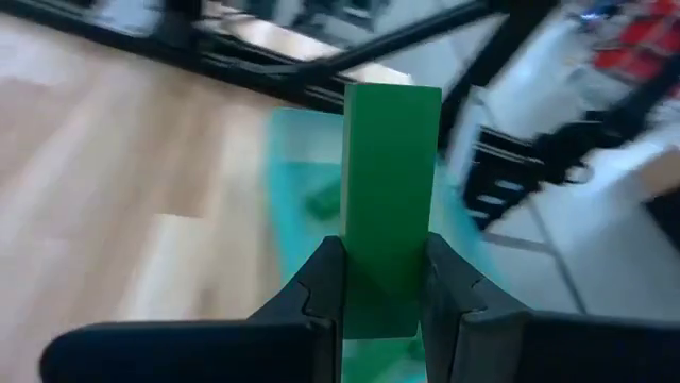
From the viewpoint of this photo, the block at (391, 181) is 94 millimetres away.
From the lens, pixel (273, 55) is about 460 millimetres away.
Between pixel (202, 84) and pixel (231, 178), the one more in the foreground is pixel (231, 178).
